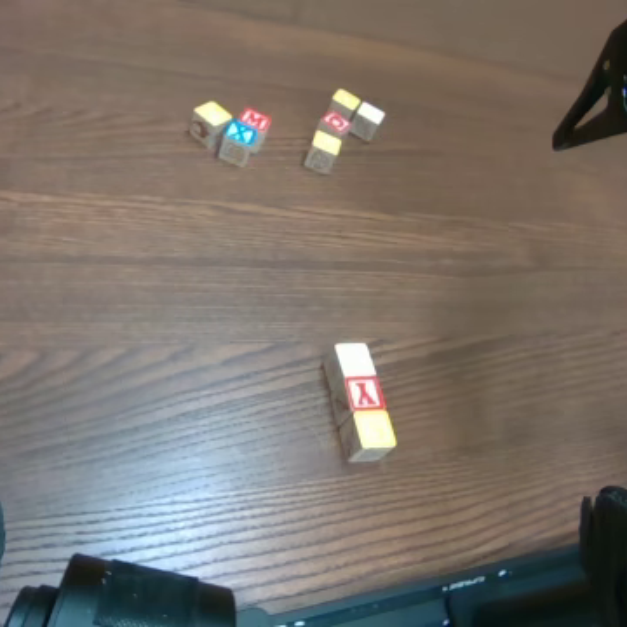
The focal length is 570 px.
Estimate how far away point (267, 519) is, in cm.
39.9
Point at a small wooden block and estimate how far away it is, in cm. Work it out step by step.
Position in the image: (209, 114)
Edge pixels: (200, 142), (217, 103)
Size in pixels = sqrt((217 - 200)^2 + (142 - 103)^2) = 43 px
Actual size ≈ 4.3 cm
Distance from the camera = focal length * actual size / size in pixels = 570 * 4.3 / 43 = 57.0 cm
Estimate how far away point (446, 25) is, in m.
0.880
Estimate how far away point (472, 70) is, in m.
0.912
